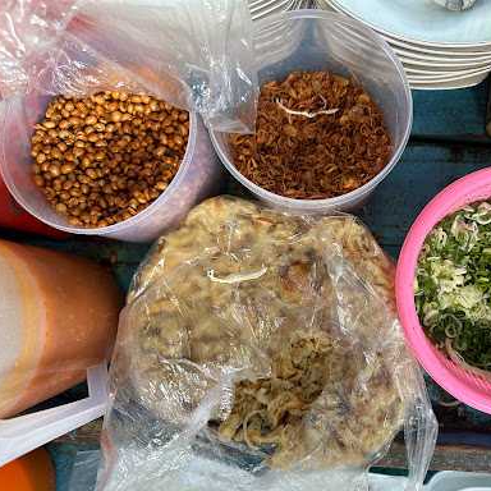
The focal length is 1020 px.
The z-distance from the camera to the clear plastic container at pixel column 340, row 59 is 38 inches.
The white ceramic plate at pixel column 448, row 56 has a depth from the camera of 36 inches.
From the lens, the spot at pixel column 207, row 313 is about 36 inches away.
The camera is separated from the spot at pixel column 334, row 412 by 36 inches.
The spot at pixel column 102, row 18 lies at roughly 35 inches from the camera.
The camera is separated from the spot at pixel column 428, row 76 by 38 inches.
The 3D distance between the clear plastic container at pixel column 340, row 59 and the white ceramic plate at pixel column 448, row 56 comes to 5 inches.
